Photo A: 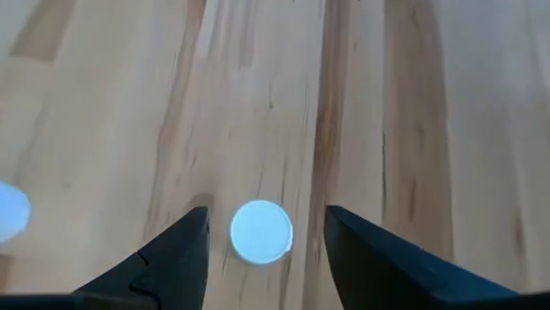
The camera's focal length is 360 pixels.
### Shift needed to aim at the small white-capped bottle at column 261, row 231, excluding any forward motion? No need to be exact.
Left by 1 mm, then down by 24 mm

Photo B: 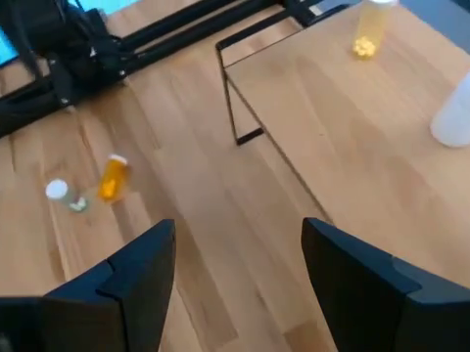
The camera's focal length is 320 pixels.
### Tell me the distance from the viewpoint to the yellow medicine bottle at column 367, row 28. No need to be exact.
282 mm

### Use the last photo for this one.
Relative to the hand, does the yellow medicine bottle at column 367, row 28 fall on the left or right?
Right

